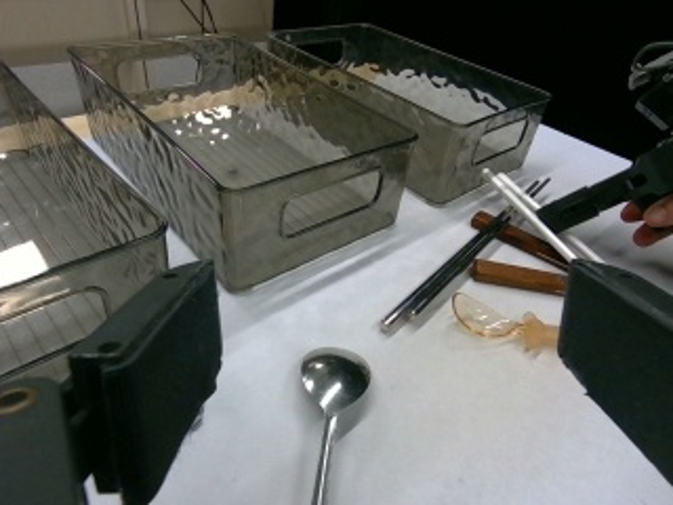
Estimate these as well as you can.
The range from the camera to the steel spoon at <331, 384> is 236 mm.
The 3D distance between the surface at <266, 83> and the surface at <446, 43> comes to 743 mm.
In this image, the depth of the surface at <659, 184> is roughly 289 mm.
The range from the camera to the surface at <446, 43> is 1034 mm.
